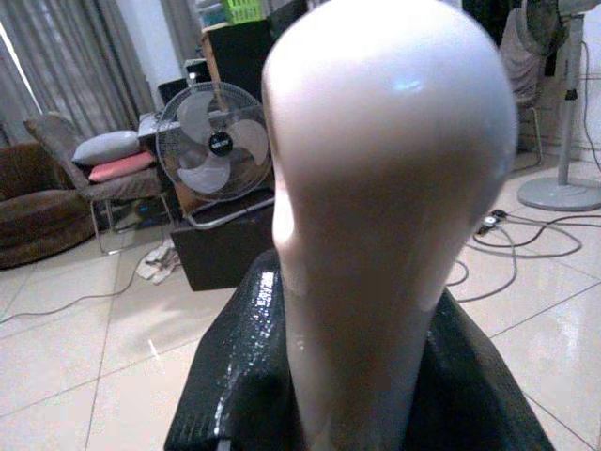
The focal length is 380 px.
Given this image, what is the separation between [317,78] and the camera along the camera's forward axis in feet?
0.18

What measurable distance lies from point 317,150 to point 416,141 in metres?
0.01

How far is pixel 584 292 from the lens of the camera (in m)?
1.19

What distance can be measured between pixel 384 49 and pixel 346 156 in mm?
15

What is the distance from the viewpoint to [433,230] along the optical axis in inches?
2.47

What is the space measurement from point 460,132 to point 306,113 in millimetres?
23

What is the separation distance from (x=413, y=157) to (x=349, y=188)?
10mm

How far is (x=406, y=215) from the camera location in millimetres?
59

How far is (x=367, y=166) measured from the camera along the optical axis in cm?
5.6

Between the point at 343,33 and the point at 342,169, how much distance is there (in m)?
0.02

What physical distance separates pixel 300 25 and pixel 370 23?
1.8cm

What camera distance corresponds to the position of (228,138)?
1443 millimetres

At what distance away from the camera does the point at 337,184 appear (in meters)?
0.06

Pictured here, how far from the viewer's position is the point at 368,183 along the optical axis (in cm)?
5.6

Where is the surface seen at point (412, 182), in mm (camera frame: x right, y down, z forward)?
(16, -6, 56)

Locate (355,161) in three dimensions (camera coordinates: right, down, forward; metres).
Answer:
(0.008, -0.010, 0.056)

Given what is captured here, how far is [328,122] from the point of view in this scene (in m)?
0.06

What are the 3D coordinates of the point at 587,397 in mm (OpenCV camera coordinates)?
(682, 410, 912)
